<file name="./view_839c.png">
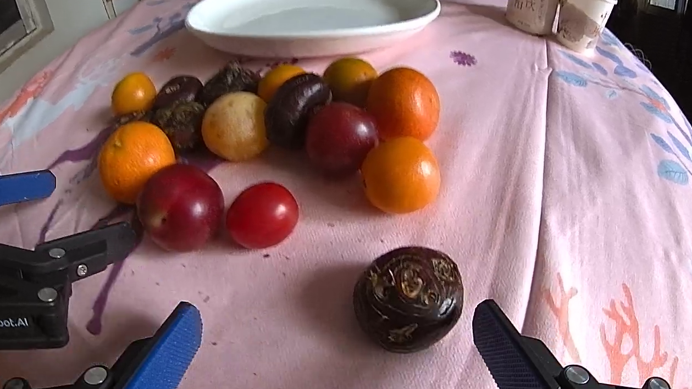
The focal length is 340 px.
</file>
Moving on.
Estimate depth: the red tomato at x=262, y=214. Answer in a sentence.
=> The red tomato at x=262, y=214 lies at roughly 0.138 m from the camera.
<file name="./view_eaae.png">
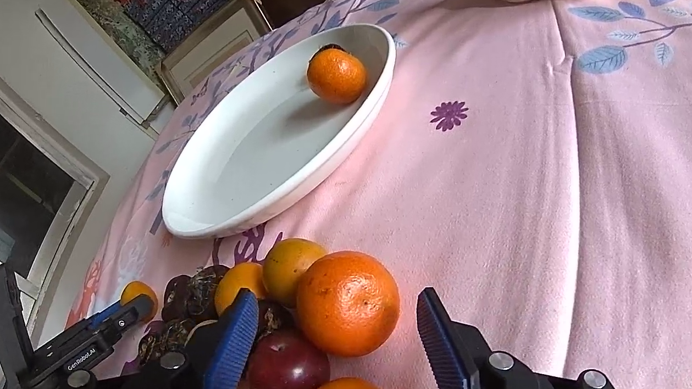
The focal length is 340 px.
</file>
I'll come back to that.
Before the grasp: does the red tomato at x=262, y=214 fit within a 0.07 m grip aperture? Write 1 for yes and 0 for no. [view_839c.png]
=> 1
